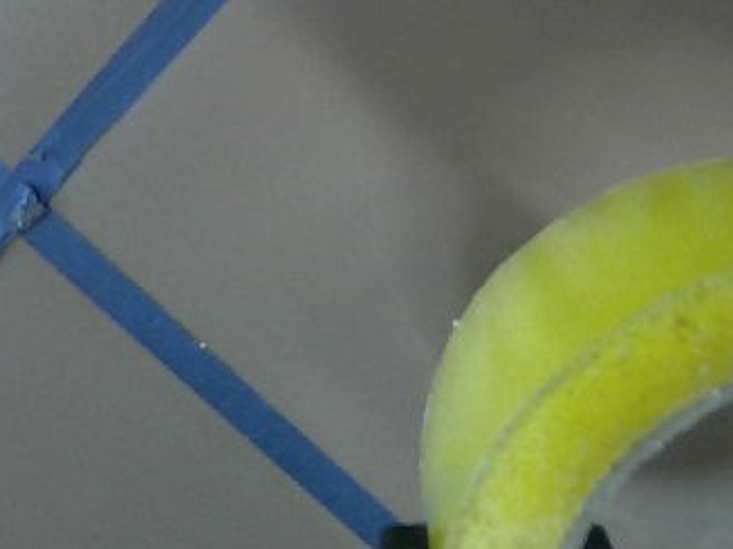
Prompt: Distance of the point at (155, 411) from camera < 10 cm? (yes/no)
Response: No

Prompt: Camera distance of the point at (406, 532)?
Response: 15.7 cm

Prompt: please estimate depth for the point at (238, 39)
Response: 21.3 cm

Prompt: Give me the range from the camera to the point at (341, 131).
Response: 21.6 cm

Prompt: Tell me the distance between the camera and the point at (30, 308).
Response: 23.4 cm

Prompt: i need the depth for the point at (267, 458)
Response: 23.8 cm

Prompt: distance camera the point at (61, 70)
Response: 21.8 cm

